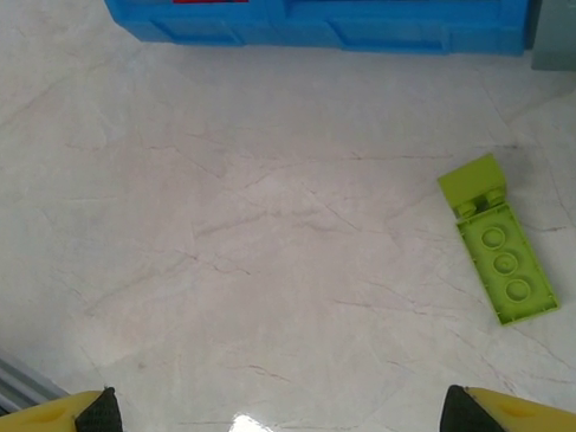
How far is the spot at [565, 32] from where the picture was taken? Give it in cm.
23cm
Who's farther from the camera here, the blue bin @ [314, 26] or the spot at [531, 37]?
the blue bin @ [314, 26]
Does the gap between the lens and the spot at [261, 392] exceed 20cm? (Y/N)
Y
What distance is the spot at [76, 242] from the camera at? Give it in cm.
43cm
